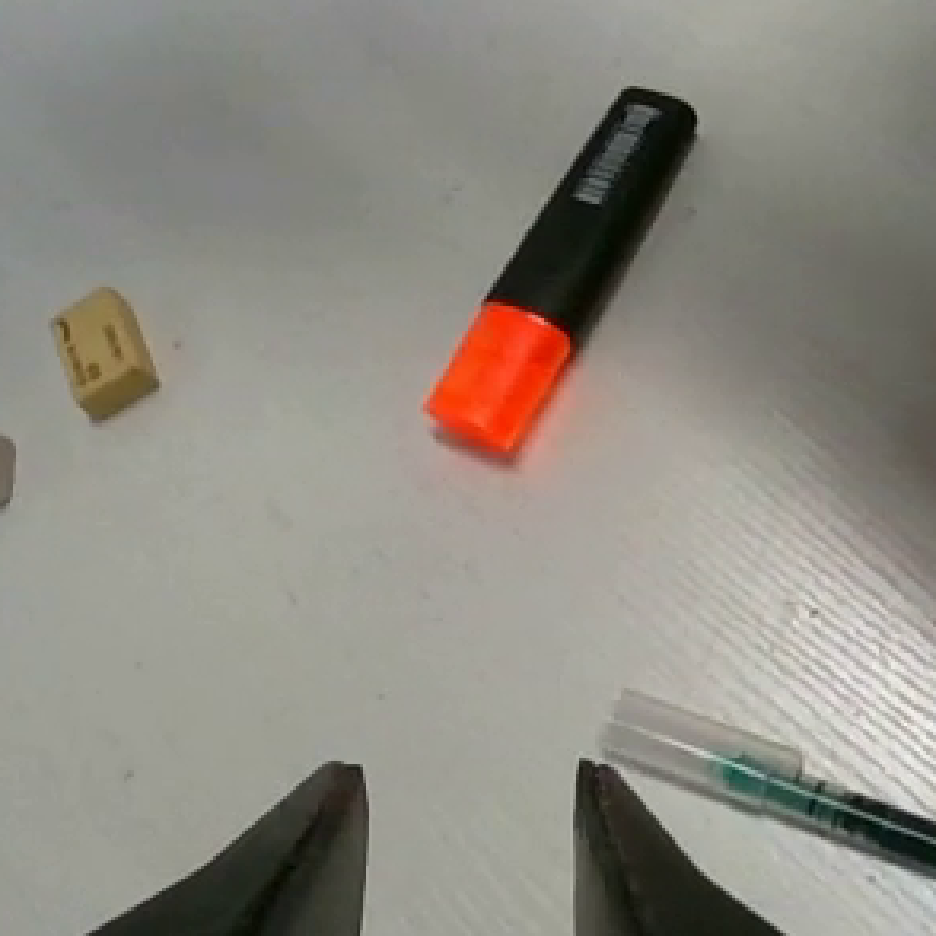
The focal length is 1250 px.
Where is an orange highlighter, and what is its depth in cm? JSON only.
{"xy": [552, 294], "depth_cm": 31.0}
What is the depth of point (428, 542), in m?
0.32
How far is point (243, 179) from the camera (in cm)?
37.4
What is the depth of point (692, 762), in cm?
27.6
